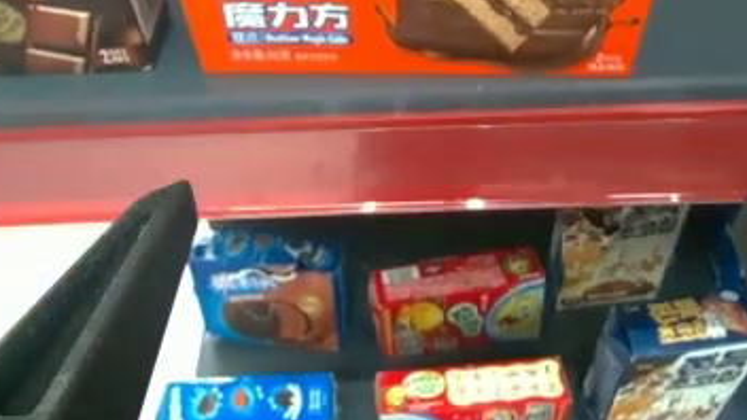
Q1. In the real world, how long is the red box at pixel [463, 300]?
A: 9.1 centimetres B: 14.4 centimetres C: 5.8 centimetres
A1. B

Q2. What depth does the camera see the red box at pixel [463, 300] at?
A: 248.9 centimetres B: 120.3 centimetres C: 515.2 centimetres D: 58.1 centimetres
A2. D

